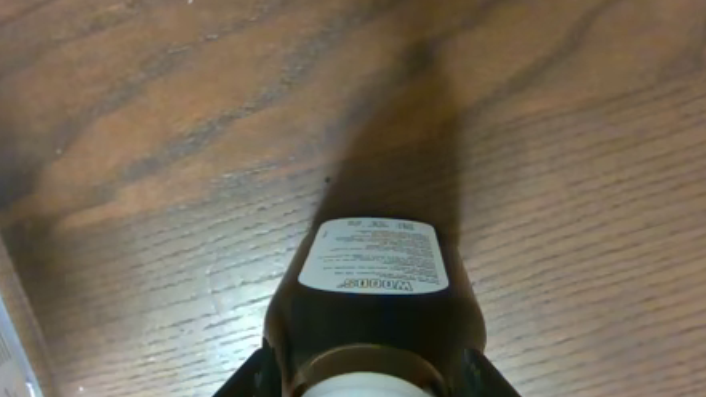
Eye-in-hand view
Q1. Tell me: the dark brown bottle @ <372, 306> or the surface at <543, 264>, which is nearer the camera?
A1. dark brown bottle @ <372, 306>

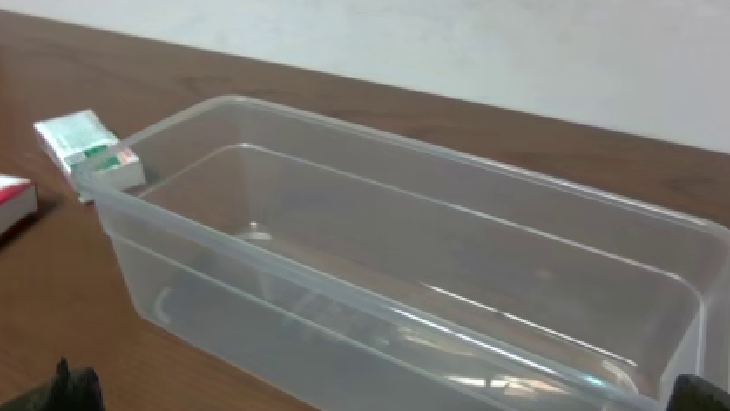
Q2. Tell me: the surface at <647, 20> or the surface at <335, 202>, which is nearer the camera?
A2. surface at <335, 202>

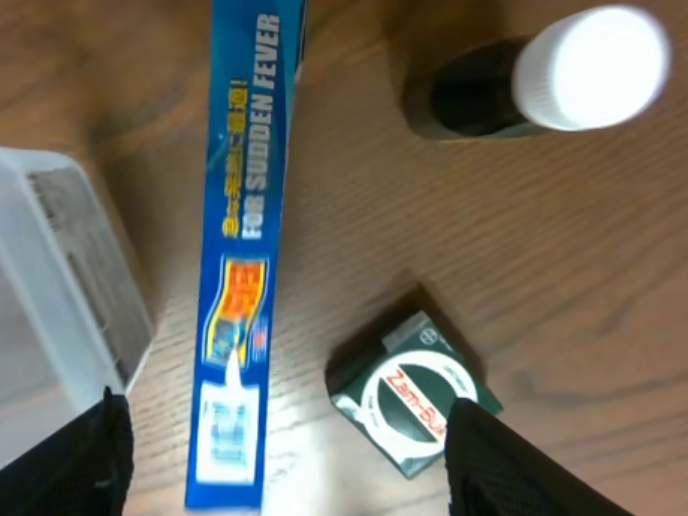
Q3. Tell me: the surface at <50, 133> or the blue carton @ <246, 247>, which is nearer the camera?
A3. blue carton @ <246, 247>

